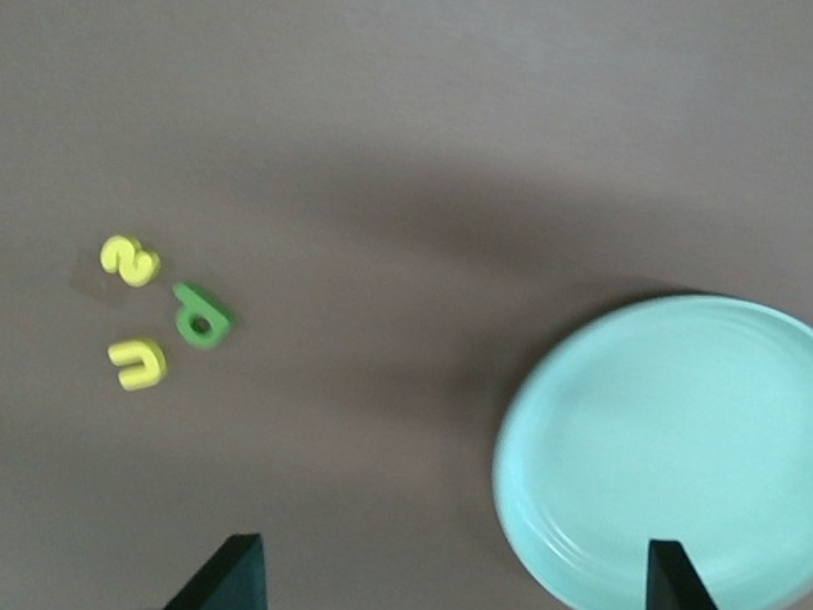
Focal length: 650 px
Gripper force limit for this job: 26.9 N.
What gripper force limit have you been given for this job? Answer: The gripper force limit for this job is 26.9 N.
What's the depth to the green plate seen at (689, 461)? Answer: 36.0 centimeters
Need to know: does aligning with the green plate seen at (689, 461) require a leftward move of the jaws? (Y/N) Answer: N
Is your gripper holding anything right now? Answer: No, I don't see anything held between the gripper's fingers.
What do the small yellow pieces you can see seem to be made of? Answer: They look like they're made of plastic or foam.
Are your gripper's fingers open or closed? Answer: The gripper is open, with a wide gap between its two fingers.
